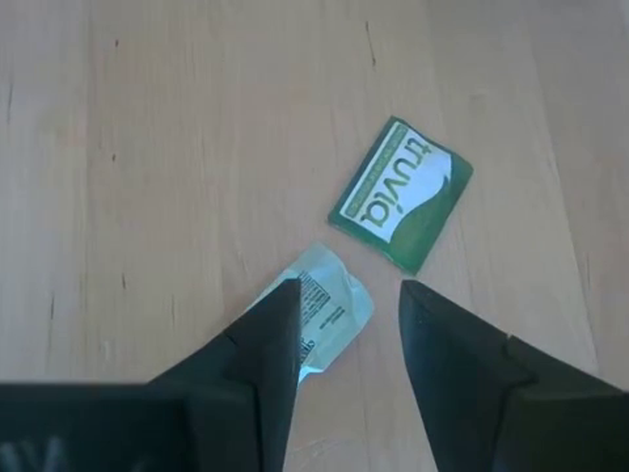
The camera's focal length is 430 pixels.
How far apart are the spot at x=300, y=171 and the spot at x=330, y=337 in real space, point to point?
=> About 2.5 in.
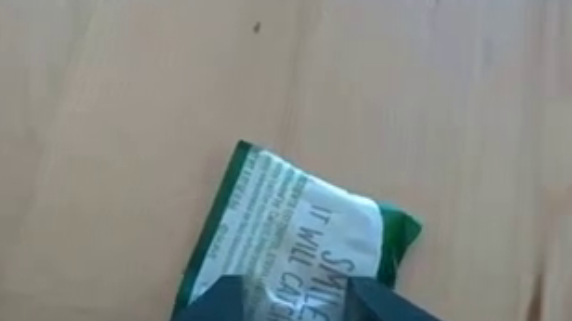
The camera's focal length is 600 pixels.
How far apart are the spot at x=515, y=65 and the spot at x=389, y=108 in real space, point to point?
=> About 1.0 in.
